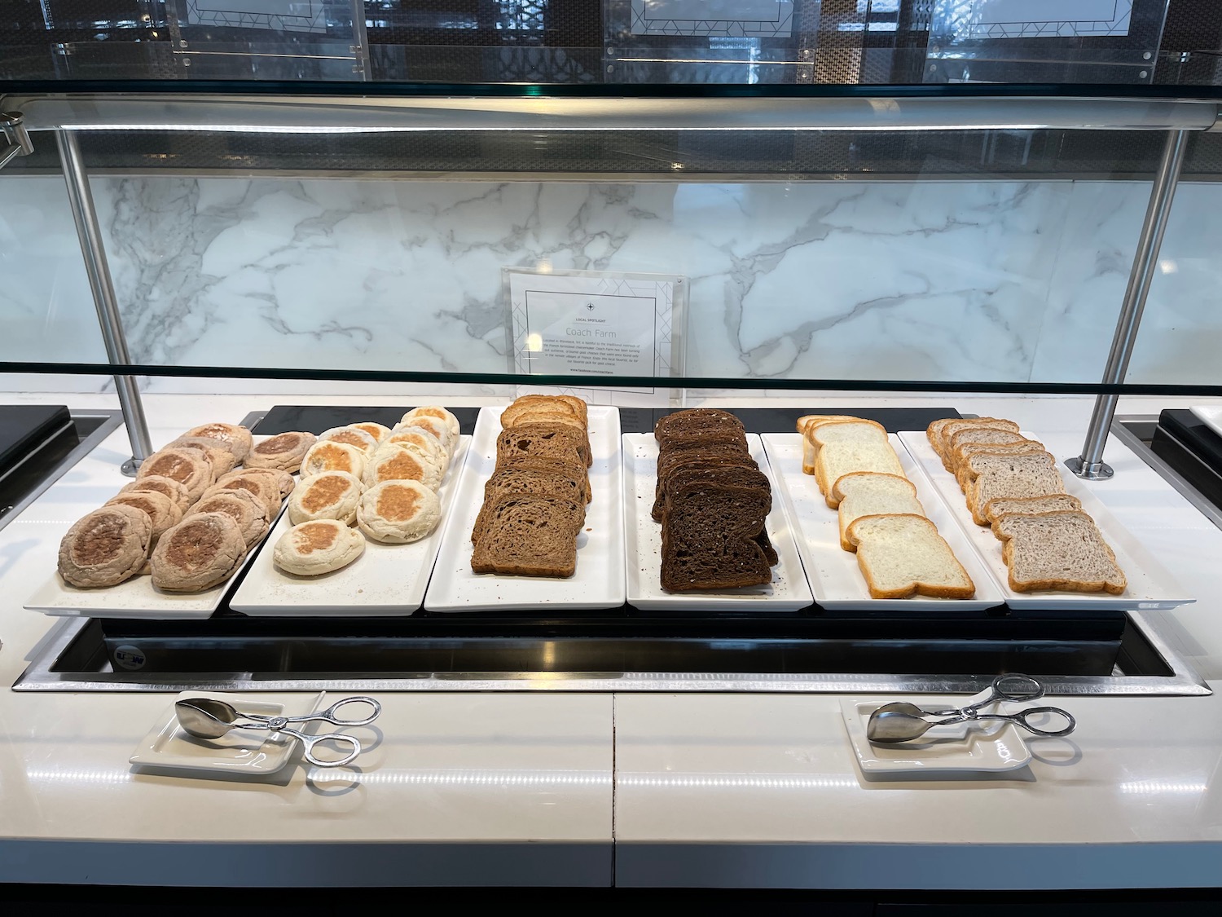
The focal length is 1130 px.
Query: Does the camera see the whole wheat english muffin at (198,553) at a greater distance than the spot at (15,445)? Format: JSON
Result: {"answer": false}
Query: In this photo, does the white english muffin at (318,548) lie less than 2 m from the point the shot was taken from? Format: JSON
Result: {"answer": true}
Query: Along the optical axis, what's the offset from the serving tongs at (1002,689) to the white rectangular serving platter at (1112,531)? I need it in m. Format: JSON
Result: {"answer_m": 0.176}
Query: how far is it the white rectangular serving platter at (1112,531) to the white english muffin at (318,548)
I need it in m. Format: JSON
Result: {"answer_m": 0.802}
Query: I want to know how far the spot at (394,488) is from the camera. I need it in m. Format: JSON
Result: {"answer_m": 1.170}
Query: From this vantage point, how far off is the spot at (316,226)? I need it in m. Format: JSON
Result: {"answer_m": 0.943}
